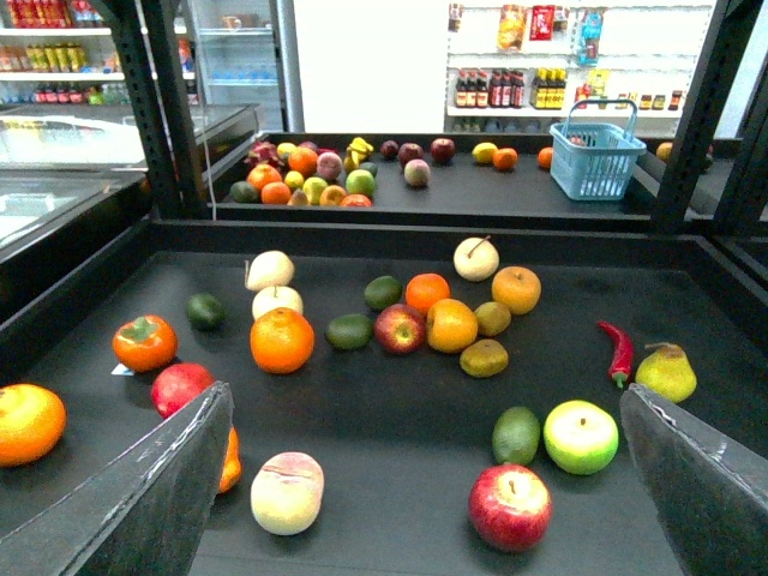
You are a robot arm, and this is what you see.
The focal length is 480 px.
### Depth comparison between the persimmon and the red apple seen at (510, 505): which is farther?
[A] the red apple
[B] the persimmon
B

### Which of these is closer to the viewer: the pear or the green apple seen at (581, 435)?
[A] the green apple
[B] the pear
A

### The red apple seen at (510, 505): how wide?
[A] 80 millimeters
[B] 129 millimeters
A

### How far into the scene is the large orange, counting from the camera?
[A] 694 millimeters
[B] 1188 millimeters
A

